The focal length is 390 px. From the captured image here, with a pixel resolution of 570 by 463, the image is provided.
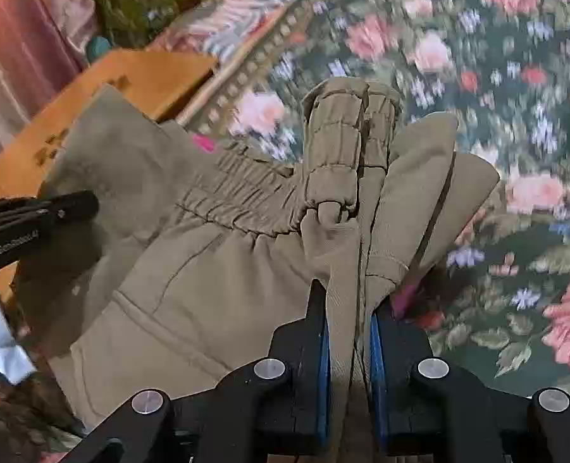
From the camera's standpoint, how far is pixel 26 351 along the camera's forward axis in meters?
0.276

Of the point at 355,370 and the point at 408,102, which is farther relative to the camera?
the point at 408,102

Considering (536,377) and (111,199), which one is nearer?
(536,377)

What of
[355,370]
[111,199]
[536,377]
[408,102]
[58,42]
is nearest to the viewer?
[355,370]

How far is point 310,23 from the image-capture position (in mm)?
409

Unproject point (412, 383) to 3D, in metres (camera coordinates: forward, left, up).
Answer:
(0.075, -0.026, -0.033)

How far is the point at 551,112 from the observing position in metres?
0.271

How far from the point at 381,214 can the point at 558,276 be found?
10.7 centimetres

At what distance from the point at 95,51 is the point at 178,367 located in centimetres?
160.3

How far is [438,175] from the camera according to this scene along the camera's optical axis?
0.143 m

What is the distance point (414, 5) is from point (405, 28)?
37 mm

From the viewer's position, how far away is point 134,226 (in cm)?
24.7

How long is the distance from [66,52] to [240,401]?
163.8cm

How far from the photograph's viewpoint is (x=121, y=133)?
27.8cm

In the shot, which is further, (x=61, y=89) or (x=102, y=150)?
(x=61, y=89)

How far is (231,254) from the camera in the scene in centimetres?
18.0

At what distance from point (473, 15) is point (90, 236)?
403 millimetres

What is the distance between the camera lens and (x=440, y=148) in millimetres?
145

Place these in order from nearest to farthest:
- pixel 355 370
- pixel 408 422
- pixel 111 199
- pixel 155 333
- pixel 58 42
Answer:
pixel 408 422, pixel 355 370, pixel 155 333, pixel 111 199, pixel 58 42

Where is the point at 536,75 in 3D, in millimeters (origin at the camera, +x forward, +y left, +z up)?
(282, -226, 141)

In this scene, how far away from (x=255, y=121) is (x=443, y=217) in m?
0.252

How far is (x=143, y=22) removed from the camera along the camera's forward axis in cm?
128.0

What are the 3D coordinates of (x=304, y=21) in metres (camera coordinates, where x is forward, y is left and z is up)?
(0.417, -0.017, 0.247)
